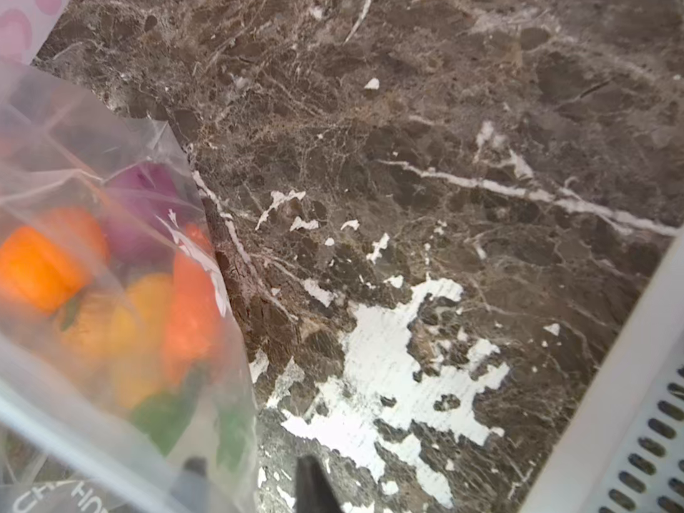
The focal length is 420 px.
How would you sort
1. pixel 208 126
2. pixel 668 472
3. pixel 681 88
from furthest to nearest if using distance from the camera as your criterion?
pixel 208 126 → pixel 681 88 → pixel 668 472

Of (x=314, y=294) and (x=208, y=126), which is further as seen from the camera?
(x=208, y=126)

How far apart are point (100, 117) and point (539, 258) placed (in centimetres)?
37.9

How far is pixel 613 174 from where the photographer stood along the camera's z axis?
283 mm

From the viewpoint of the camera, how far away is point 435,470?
0.268m

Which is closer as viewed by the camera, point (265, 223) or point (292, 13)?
point (265, 223)

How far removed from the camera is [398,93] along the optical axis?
318 millimetres

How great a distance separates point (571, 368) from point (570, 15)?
209 mm

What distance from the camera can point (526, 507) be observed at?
0.166m

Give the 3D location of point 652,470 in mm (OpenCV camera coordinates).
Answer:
(149, 99, 253)

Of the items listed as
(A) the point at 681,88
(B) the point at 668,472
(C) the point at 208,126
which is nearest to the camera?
(B) the point at 668,472

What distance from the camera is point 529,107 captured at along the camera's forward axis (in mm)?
299

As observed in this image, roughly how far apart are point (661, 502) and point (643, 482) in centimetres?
1.1

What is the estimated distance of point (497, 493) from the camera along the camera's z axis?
0.262m

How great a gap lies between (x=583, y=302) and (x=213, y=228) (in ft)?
0.800

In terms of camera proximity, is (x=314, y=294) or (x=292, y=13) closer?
(x=314, y=294)

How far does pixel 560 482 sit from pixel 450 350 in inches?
4.54

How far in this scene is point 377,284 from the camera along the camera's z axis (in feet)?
0.965

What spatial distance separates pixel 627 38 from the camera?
0.974 feet

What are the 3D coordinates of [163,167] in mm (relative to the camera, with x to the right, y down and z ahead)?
(-156, -73, 341)

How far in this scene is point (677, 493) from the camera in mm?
249

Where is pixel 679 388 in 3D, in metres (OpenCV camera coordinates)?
(0.164, 0.061, 0.258)

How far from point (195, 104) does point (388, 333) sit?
24.3 centimetres
